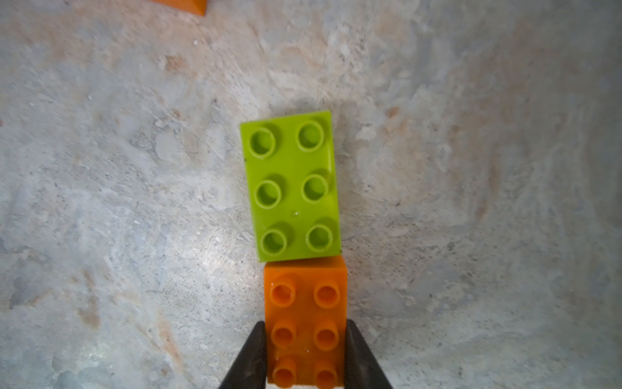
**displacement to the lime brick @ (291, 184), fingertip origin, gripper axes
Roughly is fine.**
Left: 0.00 m, then up: 0.06 m, then forward: 0.01 m.

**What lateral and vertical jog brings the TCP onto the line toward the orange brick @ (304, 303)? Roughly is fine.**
Right: 0.00 m, then up: 0.02 m.

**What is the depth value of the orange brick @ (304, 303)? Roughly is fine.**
0.08 m.

